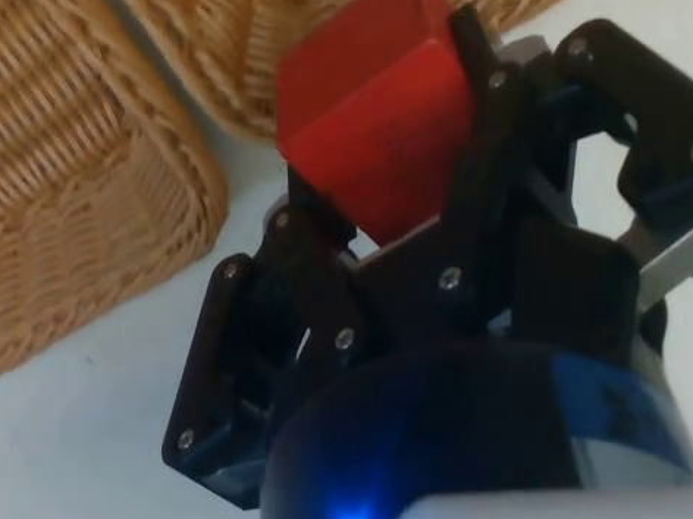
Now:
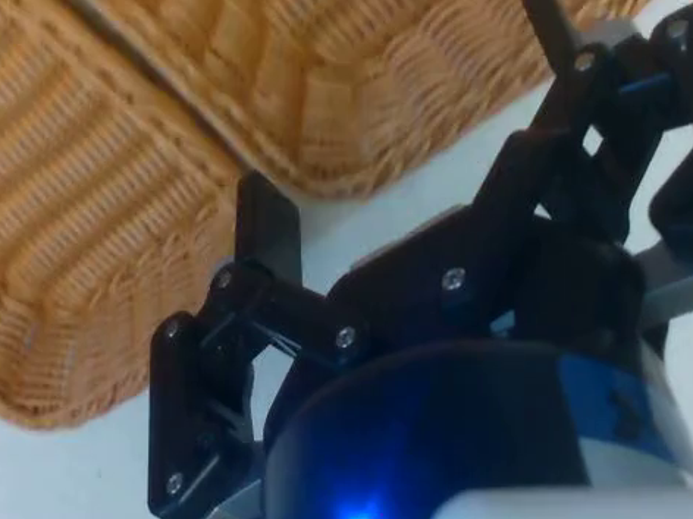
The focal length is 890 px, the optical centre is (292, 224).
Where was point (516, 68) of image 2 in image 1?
[495, 3]
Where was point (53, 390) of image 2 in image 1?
out of view
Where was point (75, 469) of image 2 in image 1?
out of view
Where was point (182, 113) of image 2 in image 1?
[112, 18]
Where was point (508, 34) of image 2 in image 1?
out of view
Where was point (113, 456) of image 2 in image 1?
out of view
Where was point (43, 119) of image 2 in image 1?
out of view
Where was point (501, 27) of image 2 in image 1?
out of view
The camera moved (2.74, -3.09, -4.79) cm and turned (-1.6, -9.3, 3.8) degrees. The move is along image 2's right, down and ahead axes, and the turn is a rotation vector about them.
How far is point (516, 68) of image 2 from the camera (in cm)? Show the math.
Match in image 1: (495, 3)
Lens distortion: small
Corrected for the turn = (495, 3) rotated by (1.6, 9.3, -3.8) degrees = (639, -54)
Parallax in x = 639 - 516 = 123 px
Pixels from centre = 639 - 292 = 347 px
Depth = (focal length × move right - pixels from centre × move ahead) / parallax = (890 × 2.74 - 347 × (-4.79)) / 123 = (2438.6 - (-1662.13)) / 123 = 4100.73 / 123 = 33.3 cm
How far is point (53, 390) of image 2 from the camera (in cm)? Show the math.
Match in image 1: out of view, so can't triangulate
Depth by eye ≈ 45.6 cm
